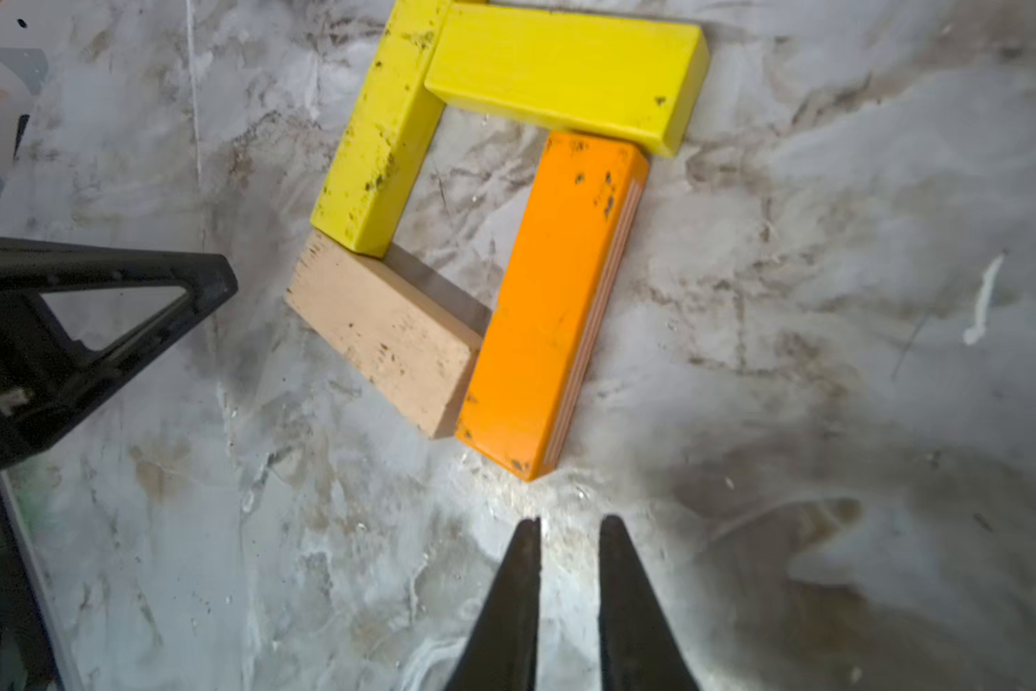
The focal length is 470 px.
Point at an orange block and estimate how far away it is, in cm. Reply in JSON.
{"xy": [526, 379], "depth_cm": 12.6}
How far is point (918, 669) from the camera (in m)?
0.092
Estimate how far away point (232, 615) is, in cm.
18.4
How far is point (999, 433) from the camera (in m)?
0.092
